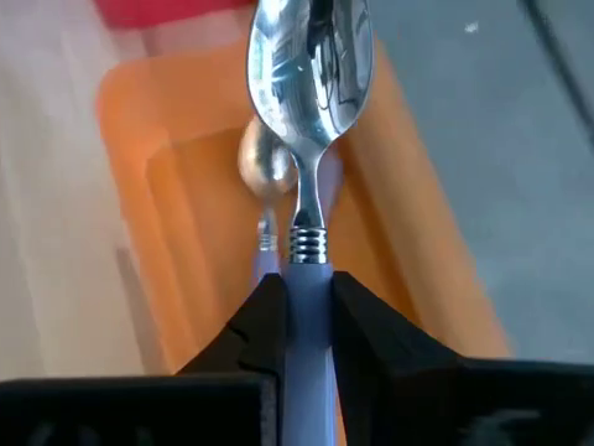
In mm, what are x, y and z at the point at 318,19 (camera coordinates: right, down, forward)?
(5, -50, 98)

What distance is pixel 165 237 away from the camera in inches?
8.20

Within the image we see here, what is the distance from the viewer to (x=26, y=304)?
0.608 ft

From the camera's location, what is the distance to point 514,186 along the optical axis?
902 mm

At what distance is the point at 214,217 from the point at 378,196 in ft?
0.296

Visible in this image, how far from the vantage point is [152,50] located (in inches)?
9.04

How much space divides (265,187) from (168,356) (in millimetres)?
98

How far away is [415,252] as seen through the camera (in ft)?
0.685

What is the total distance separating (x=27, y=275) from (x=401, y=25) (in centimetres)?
94.2

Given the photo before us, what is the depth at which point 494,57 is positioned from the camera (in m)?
0.963

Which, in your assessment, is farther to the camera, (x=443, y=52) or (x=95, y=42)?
(x=443, y=52)

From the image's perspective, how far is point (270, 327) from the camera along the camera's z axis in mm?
73

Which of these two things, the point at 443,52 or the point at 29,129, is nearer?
the point at 29,129

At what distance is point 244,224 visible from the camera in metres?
0.219

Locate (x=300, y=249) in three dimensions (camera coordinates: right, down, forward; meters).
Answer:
(0.001, 0.006, 0.097)

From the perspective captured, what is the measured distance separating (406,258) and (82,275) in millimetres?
168

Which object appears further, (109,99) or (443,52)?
(443,52)

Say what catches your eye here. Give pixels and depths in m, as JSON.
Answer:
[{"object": "spoon", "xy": [308, 74], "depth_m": 0.098}]
